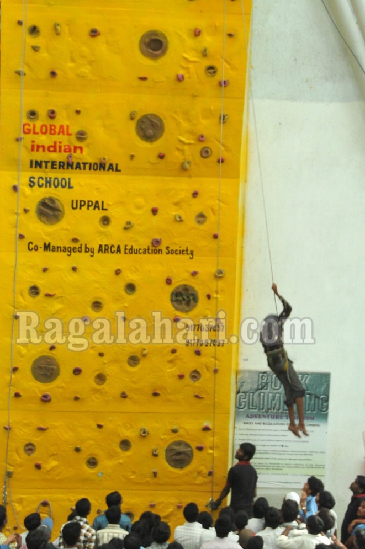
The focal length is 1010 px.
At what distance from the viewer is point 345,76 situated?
11700mm

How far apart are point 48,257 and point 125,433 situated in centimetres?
212

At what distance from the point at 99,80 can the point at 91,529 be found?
4974 mm

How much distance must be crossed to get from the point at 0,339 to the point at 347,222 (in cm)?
421

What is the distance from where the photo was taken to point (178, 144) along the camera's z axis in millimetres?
10954

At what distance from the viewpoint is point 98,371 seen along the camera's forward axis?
11050mm

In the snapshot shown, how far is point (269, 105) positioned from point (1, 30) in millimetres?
3138

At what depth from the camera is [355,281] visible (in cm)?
1181

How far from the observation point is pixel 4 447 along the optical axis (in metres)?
11.0

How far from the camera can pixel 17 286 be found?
1092 cm

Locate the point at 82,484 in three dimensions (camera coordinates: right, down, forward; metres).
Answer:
(-1.10, 2.31, 11.04)

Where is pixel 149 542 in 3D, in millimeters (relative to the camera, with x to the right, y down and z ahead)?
(-273, 2244, 8403)

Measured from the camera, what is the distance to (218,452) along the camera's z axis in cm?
1119

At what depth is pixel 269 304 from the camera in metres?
11.8

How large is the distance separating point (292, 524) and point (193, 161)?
14.5ft

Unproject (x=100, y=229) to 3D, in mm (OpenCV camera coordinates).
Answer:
(-900, -489, 10980)

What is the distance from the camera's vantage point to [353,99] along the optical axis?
462 inches

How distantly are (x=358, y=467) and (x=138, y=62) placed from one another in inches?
209
